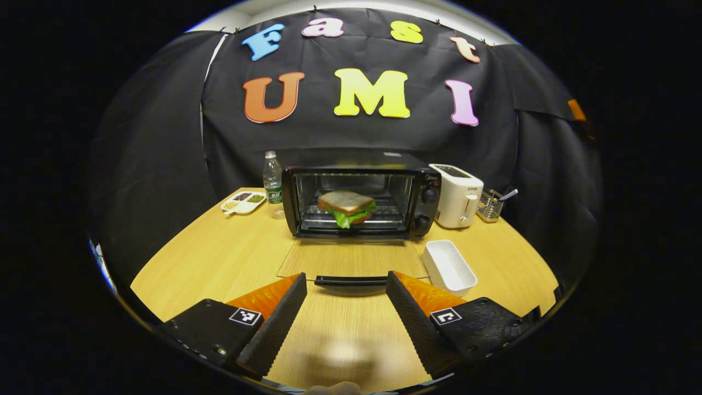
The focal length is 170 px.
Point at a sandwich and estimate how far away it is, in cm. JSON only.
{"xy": [347, 204], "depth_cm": 39.3}
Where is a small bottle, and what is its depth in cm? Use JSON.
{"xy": [271, 168], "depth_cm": 43.3}
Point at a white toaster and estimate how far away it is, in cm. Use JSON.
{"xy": [462, 185], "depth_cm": 36.5}
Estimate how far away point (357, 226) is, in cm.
39.2
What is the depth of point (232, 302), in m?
0.08
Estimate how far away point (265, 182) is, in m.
0.44
